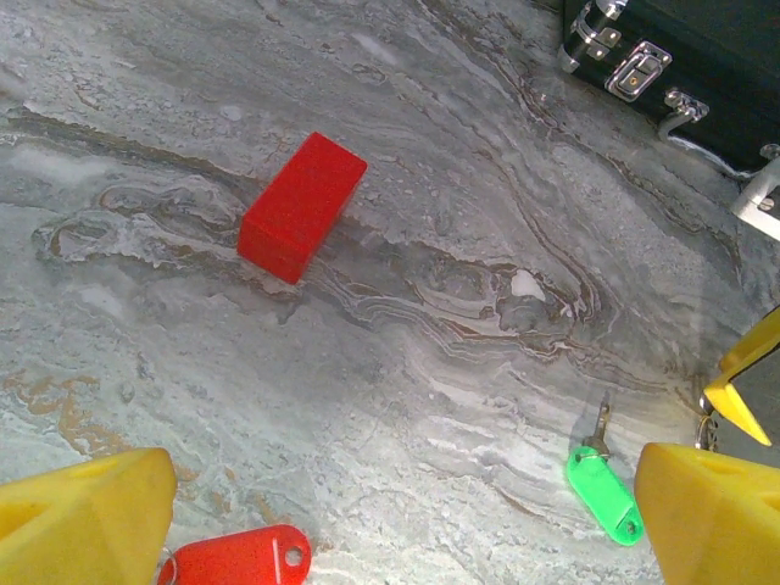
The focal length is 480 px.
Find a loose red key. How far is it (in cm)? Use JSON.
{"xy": [238, 561], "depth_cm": 15.6}
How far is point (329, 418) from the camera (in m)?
0.193
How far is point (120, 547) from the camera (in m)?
0.078
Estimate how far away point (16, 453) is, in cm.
15.3
